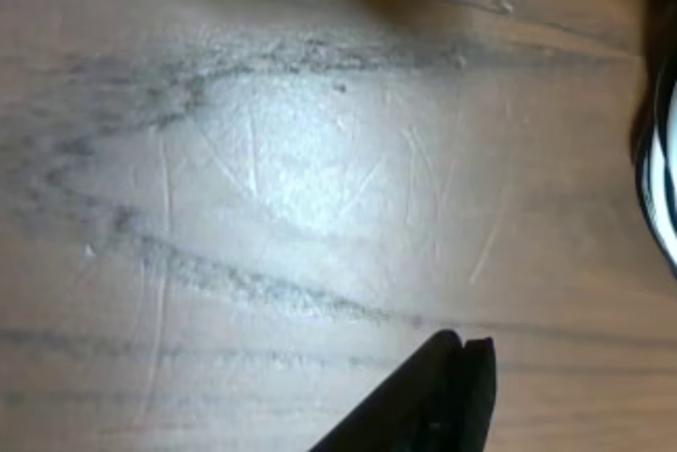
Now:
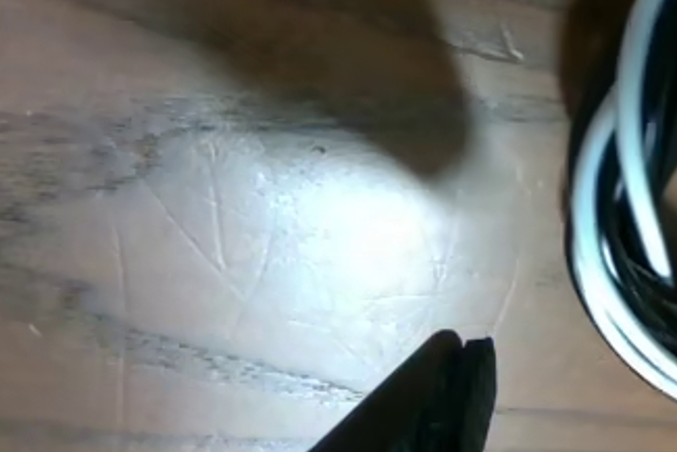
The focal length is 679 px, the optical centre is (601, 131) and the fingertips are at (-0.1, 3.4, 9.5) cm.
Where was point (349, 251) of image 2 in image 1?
[364, 180]
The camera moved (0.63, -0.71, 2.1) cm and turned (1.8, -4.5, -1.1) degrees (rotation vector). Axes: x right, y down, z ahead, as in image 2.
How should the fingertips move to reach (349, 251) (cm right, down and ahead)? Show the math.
Same point in image 1: (364, 180)
Lens distortion: small
With the camera's turn undone = (364, 180) rotated by (-1.8, 4.5, 1.1) degrees = (421, 196)
Disparity in x = 421 - 349 = 72 px
Pixels from centre = 421 - 601 = -180 px
Depth = (focal length · move right - pixels from centre · move ahead) / disparity = (679 · 0.63 - (-180) · 2.1) / 72 = (427.77 - (-378)) / 72 = 805.77 / 72 = 11.2 cm
Right of the camera = (x - centre x) · depth / focal length = (349 - 601) · 11.2 / 679 = -4.2 cm
Down from the camera = (y - centre y) · depth / focal length = (251 - 131) · 11.2 / 679 = 2.0 cm
Offset = (right, down, depth) - fingertips = (-4.2, 2.0, 11.2) - (-0.1, 3.4, 9.5) = (-4.1, -1.4, 1.7) cm
Between the fingers? no
